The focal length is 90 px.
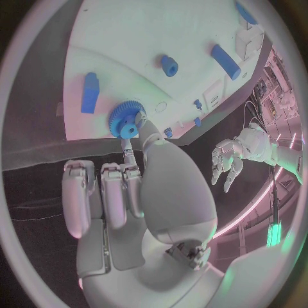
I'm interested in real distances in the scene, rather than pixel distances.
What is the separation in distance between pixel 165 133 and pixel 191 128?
0.184 m

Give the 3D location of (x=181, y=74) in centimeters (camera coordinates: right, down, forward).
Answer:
(4.0, -8.2, 8.9)

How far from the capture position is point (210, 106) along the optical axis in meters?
0.218

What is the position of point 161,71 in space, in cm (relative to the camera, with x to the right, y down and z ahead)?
(1.1, -7.1, 7.7)

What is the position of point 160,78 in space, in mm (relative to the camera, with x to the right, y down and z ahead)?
(11, -70, 85)

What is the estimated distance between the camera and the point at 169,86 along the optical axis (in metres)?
0.100

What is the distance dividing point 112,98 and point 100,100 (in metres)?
0.014

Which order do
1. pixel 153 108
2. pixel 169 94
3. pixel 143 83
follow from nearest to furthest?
pixel 143 83
pixel 169 94
pixel 153 108

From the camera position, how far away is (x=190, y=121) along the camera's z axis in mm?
286

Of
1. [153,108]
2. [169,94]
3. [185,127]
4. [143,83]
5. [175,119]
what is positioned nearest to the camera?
[143,83]

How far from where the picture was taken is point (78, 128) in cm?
9.8

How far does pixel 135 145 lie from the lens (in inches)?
9.96

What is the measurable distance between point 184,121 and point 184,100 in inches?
4.15

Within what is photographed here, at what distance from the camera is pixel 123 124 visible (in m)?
0.115

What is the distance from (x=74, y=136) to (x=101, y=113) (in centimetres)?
6.1

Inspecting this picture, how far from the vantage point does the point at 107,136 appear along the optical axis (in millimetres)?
152

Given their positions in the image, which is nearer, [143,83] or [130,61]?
[130,61]

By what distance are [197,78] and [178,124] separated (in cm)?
15.8

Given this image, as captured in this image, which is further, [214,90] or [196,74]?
[214,90]

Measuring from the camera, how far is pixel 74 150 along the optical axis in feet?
0.445

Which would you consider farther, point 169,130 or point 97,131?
point 169,130

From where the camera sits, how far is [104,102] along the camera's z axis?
0.092 meters
